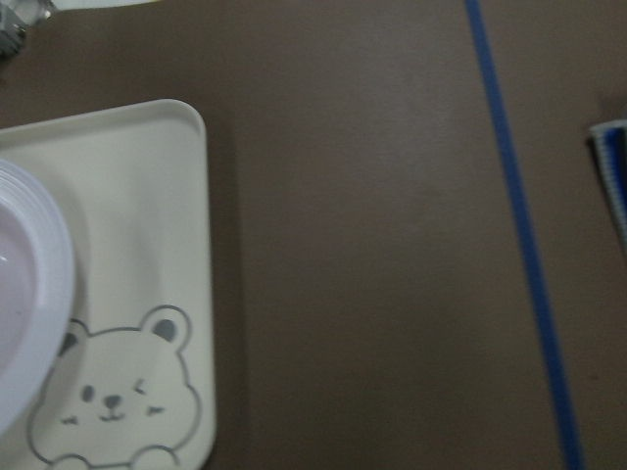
The difference in camera distance, the point at (112, 141) minus the point at (151, 350), is 0.049 m.
The estimated distance from the point at (151, 350) to the point at (83, 95) is 0.214 m.
Between the point at (28, 195) and the point at (323, 39), the distance is 0.255 m.
distance from the point at (349, 195) to the point at (515, 391) is roughly 0.159 m
Along the camera's viewing axis, the point at (28, 195) is 0.343 m out.
The camera is separated from the point at (83, 95) by 0.364 m.
